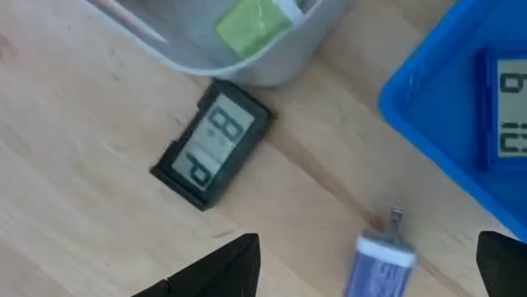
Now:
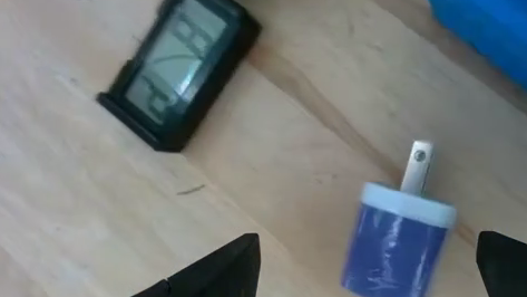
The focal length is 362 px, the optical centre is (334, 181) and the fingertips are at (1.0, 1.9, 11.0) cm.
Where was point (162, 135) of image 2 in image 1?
[204, 198]
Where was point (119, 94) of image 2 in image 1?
[167, 166]
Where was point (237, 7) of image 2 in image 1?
[262, 107]
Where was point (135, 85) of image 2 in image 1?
[180, 159]
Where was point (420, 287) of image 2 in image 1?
out of view
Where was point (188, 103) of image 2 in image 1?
[225, 173]
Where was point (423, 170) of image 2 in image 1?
[398, 229]
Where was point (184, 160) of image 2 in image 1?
[216, 211]
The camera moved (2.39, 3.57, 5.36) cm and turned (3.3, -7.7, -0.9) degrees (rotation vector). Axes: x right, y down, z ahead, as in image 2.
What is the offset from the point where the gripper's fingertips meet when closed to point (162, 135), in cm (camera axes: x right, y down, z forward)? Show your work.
Same point in image 1: (204, 198)
Lens distortion: small
With the camera's turn undone = (204, 198) rotated by (-3.3, 7.7, 0.9) degrees = (256, 216)
Shift in x = 256 - 162 = 94 px
Pixels from centre = 256 - 334 = -78 px
Depth = (focal length * move right - pixels from centre * move ahead) / shift = (362 * 2.39 - (-78) * 5.36) / 94 = (865.18 - (-418.08)) / 94 = 1283.26 / 94 = 13.7 cm
Right of the camera = (x - centre x) * depth / focal length = (162 - 334) * 13.7 / 362 = -6.5 cm
Down from the camera = (y - centre y) * depth / focal length = (135 - 181) * 13.7 / 362 = -1.7 cm
From the fingertips = (right, down, depth) - fingertips = (-6.5, -1.7, 13.7) - (1.0, 1.9, 11.0) = (-7.5, -3.6, 2.7) cm
Between the fingers? no
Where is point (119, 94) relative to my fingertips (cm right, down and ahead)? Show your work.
Same point in image 1: (167, 166)
Lens distortion: small
With the camera's turn undone = (167, 166) rotated by (-3.3, 7.7, 0.9) degrees = (223, 185)
Shift in x = 223 - 119 = 104 px
Pixels from centre = 223 - 334 = -111 px
Depth = (focal length * move right - pixels from centre * move ahead) / shift = (362 * 2.39 - (-111) * 5.36) / 104 = (865.18 - (-594.96)) / 104 = 1460.14 / 104 = 14.0 cm
Right of the camera = (x - centre x) * depth / focal length = (119 - 334) * 14.0 / 362 = -8.3 cm
Down from the camera = (y - centre y) * depth / focal length = (94 - 181) * 14.0 / 362 = -3.4 cm
From the fingertips = (right, down, depth) - fingertips = (-8.3, -3.4, 14.0) - (1.0, 1.9, 11.0) = (-9.3, -5.3, 3.0) cm
Between the fingers? no
